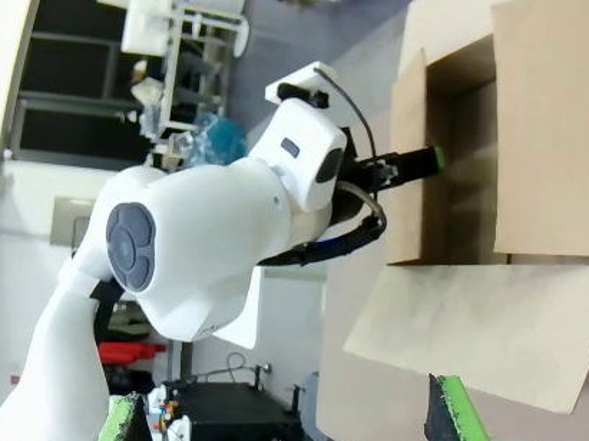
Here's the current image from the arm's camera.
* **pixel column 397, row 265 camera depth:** 62.2 cm
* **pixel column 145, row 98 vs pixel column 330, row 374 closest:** pixel column 330, row 374
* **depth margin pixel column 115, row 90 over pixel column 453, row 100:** 425.3 cm
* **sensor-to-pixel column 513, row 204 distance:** 42.1 cm
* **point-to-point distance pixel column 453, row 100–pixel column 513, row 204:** 33.1 cm
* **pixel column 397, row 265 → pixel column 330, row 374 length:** 41.9 cm
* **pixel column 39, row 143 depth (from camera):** 470.9 cm
